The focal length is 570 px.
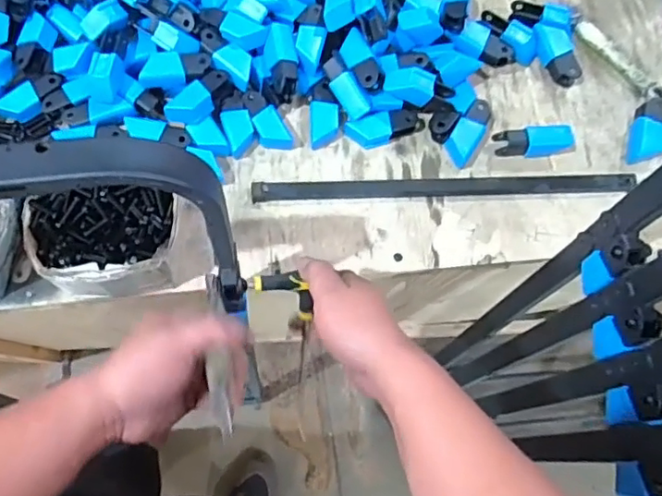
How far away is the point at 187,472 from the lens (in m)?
1.233

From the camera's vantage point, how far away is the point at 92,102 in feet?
2.114

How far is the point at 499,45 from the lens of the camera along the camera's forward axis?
741 mm

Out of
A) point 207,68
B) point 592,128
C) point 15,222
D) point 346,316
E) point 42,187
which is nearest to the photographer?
point 42,187

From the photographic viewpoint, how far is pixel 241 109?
0.677m

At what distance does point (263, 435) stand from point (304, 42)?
0.923 m

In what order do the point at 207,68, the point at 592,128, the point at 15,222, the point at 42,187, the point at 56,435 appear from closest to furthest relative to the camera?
the point at 42,187, the point at 56,435, the point at 15,222, the point at 207,68, the point at 592,128

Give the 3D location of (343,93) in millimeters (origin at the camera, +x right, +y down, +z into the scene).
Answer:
(12, -183, 672)

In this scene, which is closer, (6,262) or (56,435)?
(56,435)

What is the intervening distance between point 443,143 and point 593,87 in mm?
224

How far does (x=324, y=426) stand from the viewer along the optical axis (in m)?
1.314

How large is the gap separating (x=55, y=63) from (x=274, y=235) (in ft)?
1.124

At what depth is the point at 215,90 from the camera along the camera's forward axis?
0.662m

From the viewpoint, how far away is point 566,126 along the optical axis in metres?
0.726

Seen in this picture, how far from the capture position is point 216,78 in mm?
659

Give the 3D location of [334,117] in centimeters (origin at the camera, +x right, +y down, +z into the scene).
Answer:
(0.1, -15.9, 69.1)

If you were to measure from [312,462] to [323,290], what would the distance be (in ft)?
3.080

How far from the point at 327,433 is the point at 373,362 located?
0.940 meters

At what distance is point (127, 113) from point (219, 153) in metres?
0.123

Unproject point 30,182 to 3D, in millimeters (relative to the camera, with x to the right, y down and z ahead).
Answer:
(-184, -40, 329)

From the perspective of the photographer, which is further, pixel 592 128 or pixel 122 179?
pixel 592 128

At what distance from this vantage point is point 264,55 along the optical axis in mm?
677

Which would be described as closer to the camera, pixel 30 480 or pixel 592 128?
pixel 30 480
